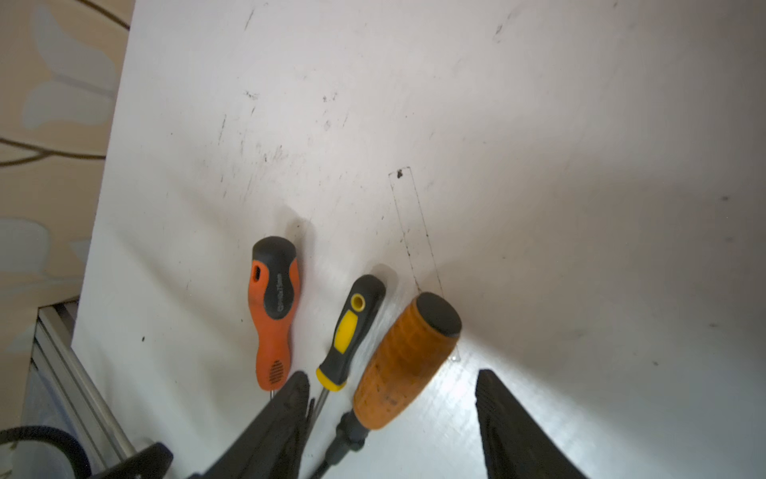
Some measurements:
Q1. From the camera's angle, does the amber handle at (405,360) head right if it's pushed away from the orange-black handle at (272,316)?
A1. yes

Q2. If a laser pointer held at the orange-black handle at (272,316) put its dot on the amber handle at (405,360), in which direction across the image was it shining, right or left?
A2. right

